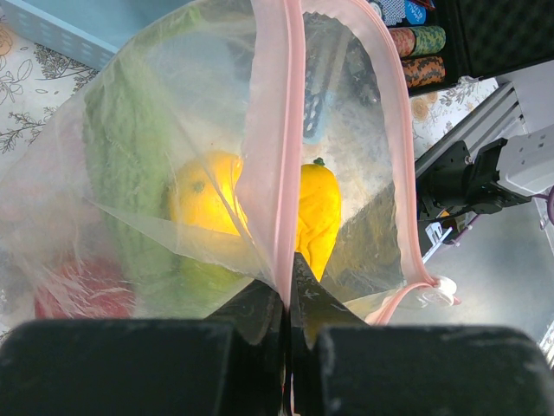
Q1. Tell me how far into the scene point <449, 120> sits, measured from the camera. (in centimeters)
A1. 62.3

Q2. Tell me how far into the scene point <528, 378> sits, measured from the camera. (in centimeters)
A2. 3.0

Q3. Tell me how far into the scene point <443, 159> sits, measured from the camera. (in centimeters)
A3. 59.1

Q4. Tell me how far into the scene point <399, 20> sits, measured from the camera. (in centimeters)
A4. 52.6

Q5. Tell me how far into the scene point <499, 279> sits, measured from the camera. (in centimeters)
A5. 69.1

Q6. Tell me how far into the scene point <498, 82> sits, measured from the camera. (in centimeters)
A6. 70.8

